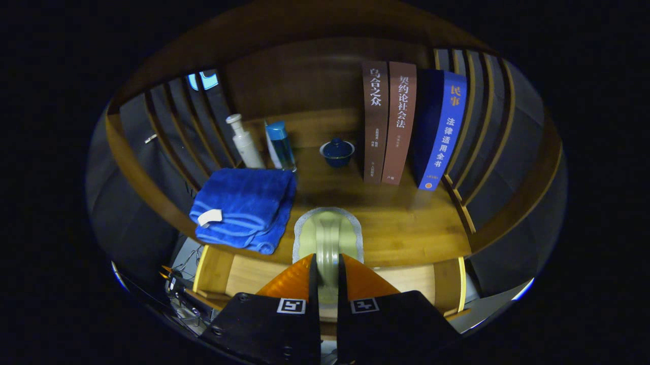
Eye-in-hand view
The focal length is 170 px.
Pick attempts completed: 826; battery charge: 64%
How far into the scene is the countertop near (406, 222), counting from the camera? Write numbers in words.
two hundred fifty-four millimetres
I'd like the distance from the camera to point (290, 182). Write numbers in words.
three hundred ten millimetres
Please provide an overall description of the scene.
A wide-angle view shows a wooden surface with slatted sides, seen from above a gripper with dark and orange fingers. A folded blue cloth and two bottles are on the left, a small dark blue lidded container is near the centre, and several thick books stand on the right. A pale green object with a light border lies directly in front of the gripper.
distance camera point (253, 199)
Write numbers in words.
two hundred forty-seven millimetres
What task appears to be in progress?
Grasping or placing a pale green object.
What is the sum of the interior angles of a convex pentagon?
The interior angles of a convex pentagon sum to 540 degrees.
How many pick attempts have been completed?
A total of 826 pick attempts have been completed.
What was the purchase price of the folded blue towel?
The photo cannot show that.
